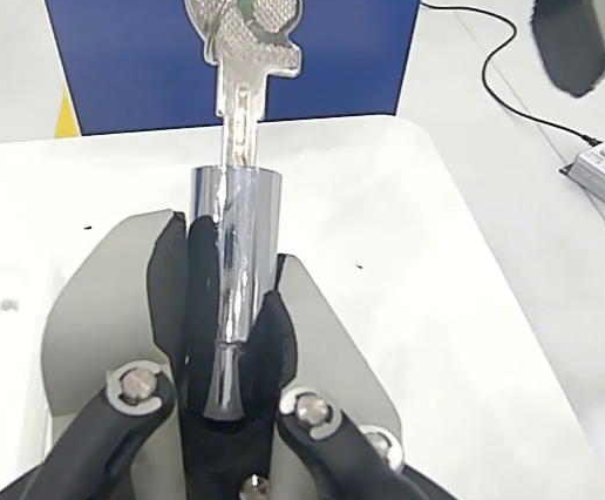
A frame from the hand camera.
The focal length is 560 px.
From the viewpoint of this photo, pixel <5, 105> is 1.63 metres away.
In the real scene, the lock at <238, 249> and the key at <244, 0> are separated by 0.05 metres, point to point.
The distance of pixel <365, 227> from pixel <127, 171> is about 0.25 metres.
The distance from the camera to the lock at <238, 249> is 0.11 metres.
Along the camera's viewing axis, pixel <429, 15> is 2.14 metres out.
